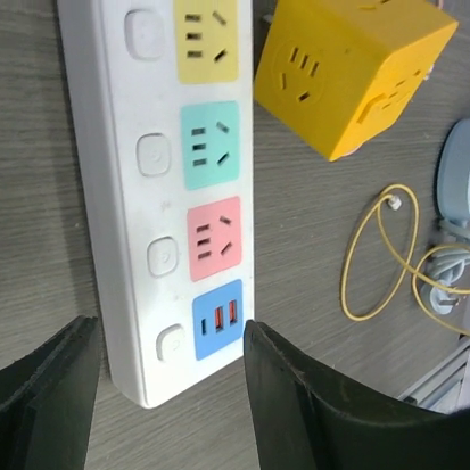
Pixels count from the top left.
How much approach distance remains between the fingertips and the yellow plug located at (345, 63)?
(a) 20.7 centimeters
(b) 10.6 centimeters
b
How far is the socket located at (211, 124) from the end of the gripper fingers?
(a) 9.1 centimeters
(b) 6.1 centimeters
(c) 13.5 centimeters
a
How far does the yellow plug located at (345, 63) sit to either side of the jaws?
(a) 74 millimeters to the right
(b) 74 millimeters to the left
a
